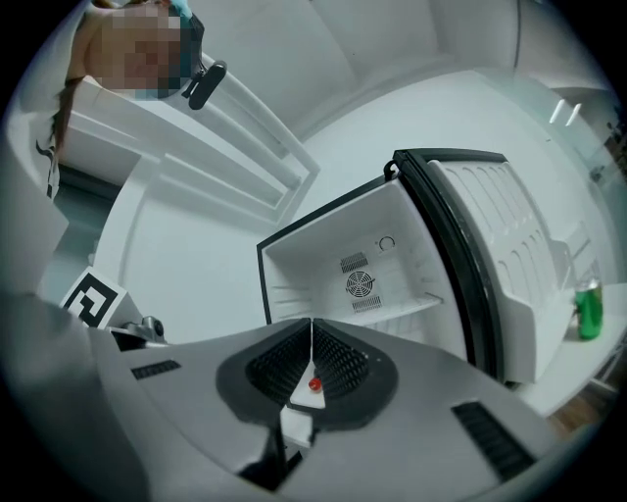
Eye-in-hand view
In this image, the depth of pixel x=253, y=260 is roughly 0.896 meters.
By my estimate, pixel x=297, y=237 is 0.372 meters from the camera.
Comparing pixel x=376, y=126 and pixel x=236, y=345, the smaller distance from the camera belongs to pixel x=236, y=345.
The picture puts pixel x=245, y=268 at a depth of 0.823 meters.
In camera coordinates, pixel x=336, y=334 has a depth of 0.078 meters.
The estimated depth of pixel x=332, y=273 from the camera is 0.499 meters.
The straight-line distance between pixel x=297, y=237 and pixel x=245, y=268 is 0.599 meters.
Taking depth into account, pixel x=336, y=334 and pixel x=332, y=273 are 0.425 meters apart.
